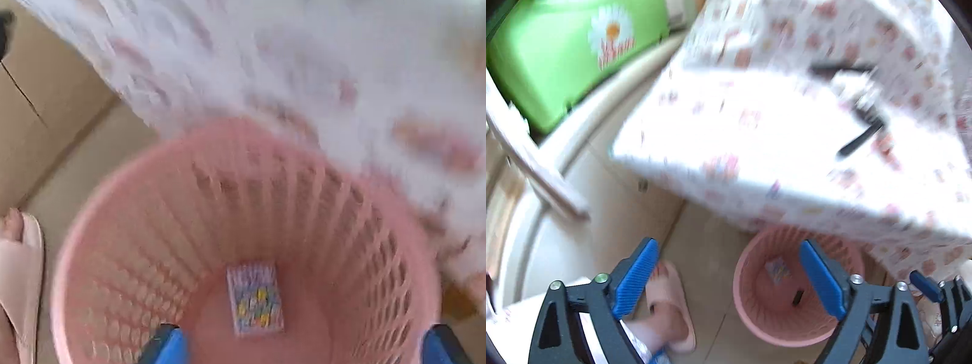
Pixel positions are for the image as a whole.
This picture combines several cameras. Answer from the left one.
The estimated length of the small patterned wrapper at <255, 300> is 7.5 centimeters.
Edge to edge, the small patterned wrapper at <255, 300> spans 5.3 centimeters.
